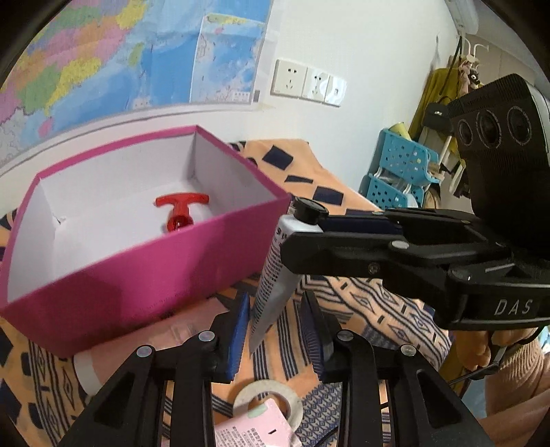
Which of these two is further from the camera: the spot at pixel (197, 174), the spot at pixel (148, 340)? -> spot at pixel (197, 174)
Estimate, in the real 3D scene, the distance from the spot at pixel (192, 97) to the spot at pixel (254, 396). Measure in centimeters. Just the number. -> 43.6
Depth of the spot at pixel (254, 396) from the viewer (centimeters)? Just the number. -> 14.4
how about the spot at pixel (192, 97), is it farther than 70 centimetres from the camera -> no
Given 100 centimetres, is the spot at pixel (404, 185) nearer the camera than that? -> yes
